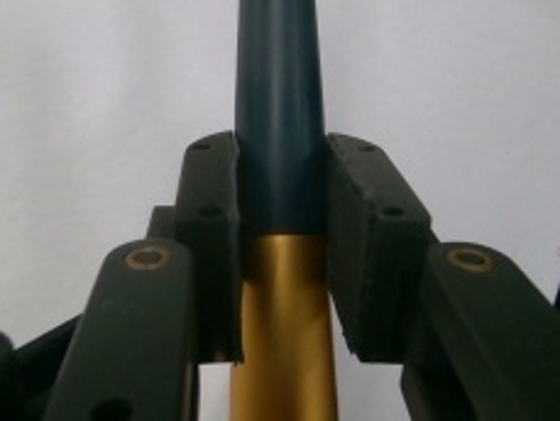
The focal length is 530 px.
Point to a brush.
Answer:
[280, 157]

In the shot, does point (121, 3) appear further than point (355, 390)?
Yes

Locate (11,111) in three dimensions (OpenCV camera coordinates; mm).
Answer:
(-91, -33, 175)

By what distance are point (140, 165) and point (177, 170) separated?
0.040 feet

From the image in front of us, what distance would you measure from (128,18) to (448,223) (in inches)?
5.27

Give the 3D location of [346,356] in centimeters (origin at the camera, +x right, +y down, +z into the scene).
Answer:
(2.1, 4.6, 16.9)

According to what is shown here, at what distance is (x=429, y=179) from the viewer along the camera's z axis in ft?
0.62

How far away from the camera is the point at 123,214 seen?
17.1cm

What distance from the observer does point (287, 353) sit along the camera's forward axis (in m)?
0.09

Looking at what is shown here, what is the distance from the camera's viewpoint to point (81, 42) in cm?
18.5

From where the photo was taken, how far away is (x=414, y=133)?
193 mm

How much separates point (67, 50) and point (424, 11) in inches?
5.21

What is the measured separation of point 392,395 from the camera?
0.551 ft

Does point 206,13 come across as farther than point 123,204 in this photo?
Yes

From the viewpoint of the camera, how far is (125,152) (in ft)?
0.58

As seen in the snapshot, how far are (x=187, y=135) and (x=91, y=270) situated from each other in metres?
0.06

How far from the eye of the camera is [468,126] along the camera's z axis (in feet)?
0.65
